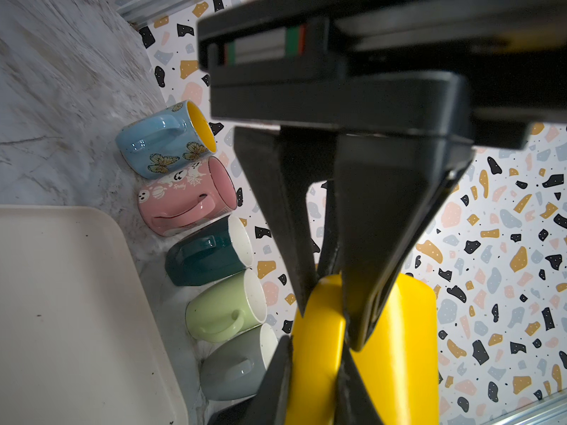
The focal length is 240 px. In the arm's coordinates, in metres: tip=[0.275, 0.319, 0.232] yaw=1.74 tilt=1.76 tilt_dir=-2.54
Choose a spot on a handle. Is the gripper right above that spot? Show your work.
Handle: pixel (167, 123)
Spot straight below the gripper: (309, 346)
Offset right in the image: about -0.223 m
Offset up in the image: about 0.223 m
Image right, in the arm's axes = (cos(yaw), sin(yaw)) = (cos(1.74), sin(1.74)) = (-0.168, 0.986)
Image up, in the arm's axes = (-sin(yaw), cos(yaw)) = (-0.986, -0.168)
Move = offset right * image right + offset up * image up = -0.223 * (-0.168, 0.986) + 0.223 * (-0.986, -0.168) = (-0.182, -0.257) m
Goal = tip + move = (0.275, 0.319) + (-0.182, -0.257) = (0.093, 0.062) m
Length of the move = sqrt((-0.182)^2 + (-0.257)^2) = 0.315 m
Lined up (within 0.02 m)? 0.315 >= 0.02, so no
